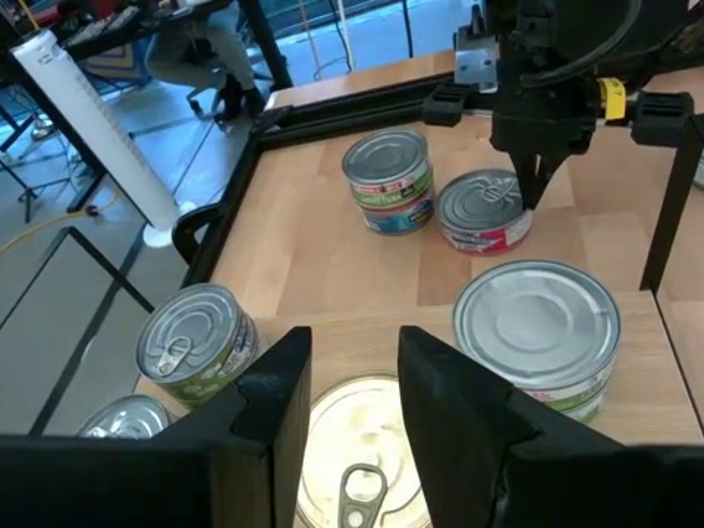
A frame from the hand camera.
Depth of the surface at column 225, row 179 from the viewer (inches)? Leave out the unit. 94.9
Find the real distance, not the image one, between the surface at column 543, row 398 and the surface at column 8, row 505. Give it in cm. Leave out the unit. 25.0
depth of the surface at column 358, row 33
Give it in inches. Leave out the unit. 113.3
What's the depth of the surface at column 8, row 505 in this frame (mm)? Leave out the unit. 34
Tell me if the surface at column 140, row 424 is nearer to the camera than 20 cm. No.
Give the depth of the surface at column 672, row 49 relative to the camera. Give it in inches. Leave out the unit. 20.7
